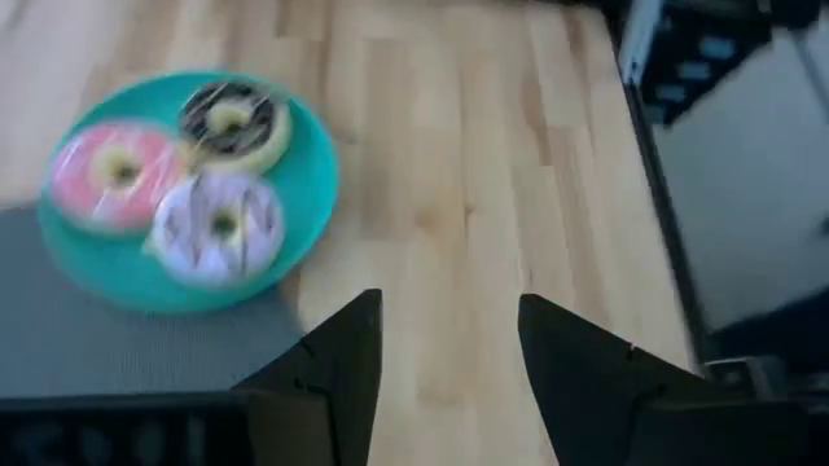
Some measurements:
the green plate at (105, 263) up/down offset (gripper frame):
Down by 58 millimetres.
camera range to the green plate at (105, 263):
283 millimetres.
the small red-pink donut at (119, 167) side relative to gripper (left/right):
Left.
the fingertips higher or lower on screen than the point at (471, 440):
Higher.
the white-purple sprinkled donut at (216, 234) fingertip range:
218 millimetres.
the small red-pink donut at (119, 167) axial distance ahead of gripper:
193 millimetres.
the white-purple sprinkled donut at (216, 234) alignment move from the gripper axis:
Left by 143 millimetres, then down by 37 millimetres.
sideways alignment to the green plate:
Left by 224 millimetres.
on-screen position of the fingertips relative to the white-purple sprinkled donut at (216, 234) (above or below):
Below.
